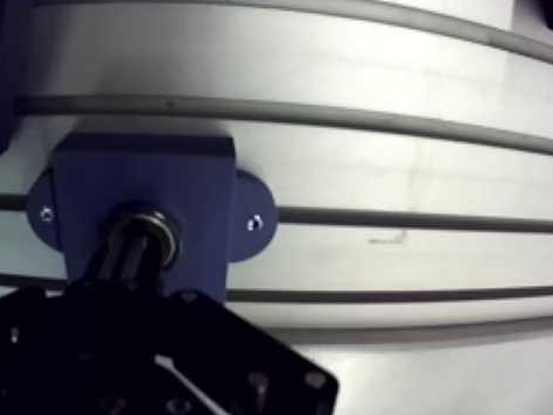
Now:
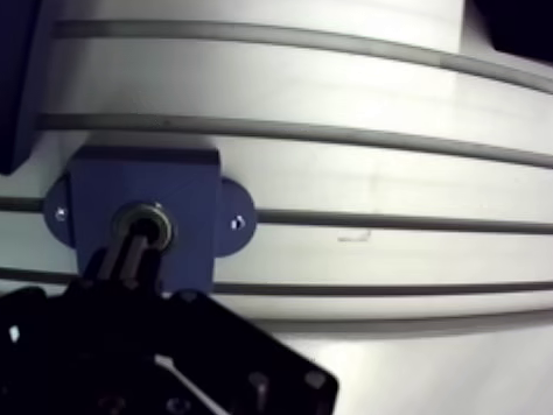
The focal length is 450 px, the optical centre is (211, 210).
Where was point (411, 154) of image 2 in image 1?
[454, 144]
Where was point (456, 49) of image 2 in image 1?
[508, 25]
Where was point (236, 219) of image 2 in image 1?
[253, 219]
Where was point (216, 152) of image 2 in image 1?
[230, 140]
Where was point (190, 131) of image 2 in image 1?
[199, 115]
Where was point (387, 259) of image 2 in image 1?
[422, 262]
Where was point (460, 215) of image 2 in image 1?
[502, 213]
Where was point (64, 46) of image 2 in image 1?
[46, 15]
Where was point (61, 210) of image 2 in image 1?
[46, 209]
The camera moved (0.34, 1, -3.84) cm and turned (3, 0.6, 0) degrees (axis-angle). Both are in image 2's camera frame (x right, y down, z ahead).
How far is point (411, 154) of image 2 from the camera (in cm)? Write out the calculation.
In image 1: (454, 144)
Lens distortion: too large to triangulate
Depth by eye ≈ 23.7 cm
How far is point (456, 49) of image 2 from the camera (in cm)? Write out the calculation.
In image 1: (508, 25)
Lens distortion: too large to triangulate
Depth by eye ≈ 21.0 cm
